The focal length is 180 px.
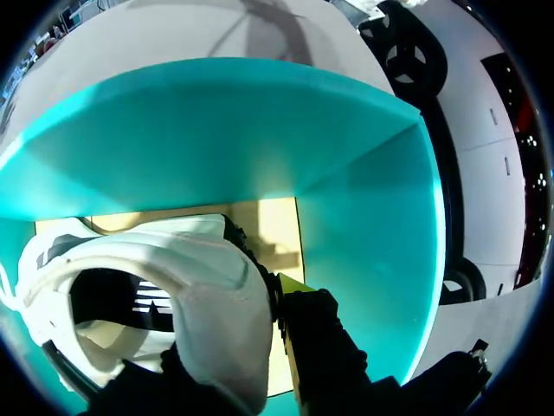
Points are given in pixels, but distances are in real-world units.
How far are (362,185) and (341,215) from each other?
0.03m

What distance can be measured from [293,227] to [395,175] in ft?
0.39

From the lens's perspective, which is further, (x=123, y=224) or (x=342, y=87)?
(x=123, y=224)

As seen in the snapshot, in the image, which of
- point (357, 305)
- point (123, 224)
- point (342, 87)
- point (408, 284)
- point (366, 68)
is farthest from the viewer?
point (366, 68)

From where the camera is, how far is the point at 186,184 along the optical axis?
0.09m

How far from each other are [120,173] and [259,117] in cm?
6.6

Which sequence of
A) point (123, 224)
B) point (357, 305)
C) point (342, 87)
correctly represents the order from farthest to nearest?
point (123, 224)
point (357, 305)
point (342, 87)

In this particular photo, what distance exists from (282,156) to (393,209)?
5.6 centimetres

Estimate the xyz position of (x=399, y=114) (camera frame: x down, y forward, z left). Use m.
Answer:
(-0.033, 0.047, -0.045)

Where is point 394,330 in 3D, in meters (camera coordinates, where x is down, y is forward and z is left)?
(0.066, 0.064, -0.066)

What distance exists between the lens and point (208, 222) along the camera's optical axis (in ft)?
0.41

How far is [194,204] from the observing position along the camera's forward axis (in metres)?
0.14

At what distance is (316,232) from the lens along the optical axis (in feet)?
0.47

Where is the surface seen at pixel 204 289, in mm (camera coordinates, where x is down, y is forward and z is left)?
(31, 62, 26)

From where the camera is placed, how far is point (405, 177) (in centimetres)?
6.2

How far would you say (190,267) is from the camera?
2.70 inches

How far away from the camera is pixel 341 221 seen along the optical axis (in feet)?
0.37

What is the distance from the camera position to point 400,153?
62 mm

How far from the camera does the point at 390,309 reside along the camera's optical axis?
0.229 feet

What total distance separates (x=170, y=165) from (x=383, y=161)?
9.5 cm

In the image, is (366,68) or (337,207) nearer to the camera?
(337,207)
